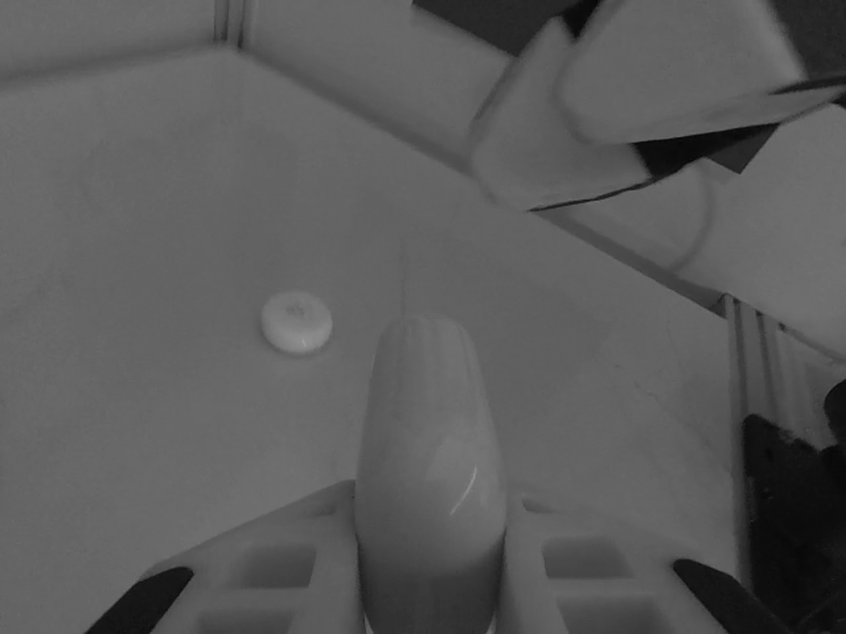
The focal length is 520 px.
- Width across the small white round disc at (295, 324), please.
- About 4.8 cm.
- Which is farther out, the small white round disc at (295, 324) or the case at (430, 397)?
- The small white round disc.
